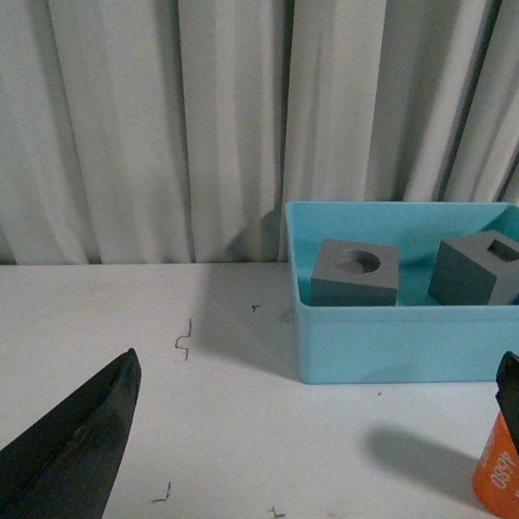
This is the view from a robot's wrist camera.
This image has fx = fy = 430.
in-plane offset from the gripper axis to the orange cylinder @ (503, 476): 15.9cm right, then 21.5cm down.
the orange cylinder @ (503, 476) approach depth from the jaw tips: 11.2cm.
